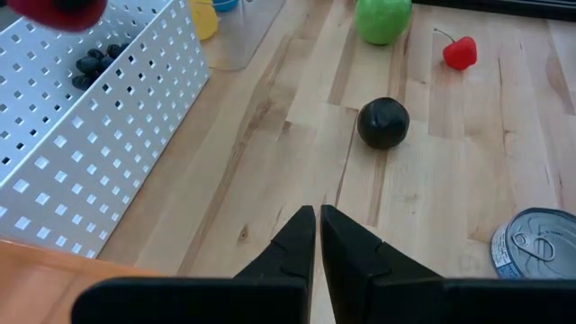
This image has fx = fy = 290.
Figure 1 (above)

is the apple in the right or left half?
Right
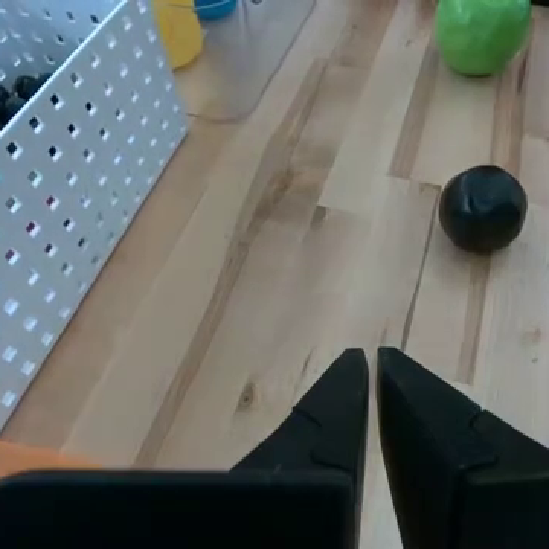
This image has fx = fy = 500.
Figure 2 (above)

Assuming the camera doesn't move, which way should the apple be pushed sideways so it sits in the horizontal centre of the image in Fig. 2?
Left
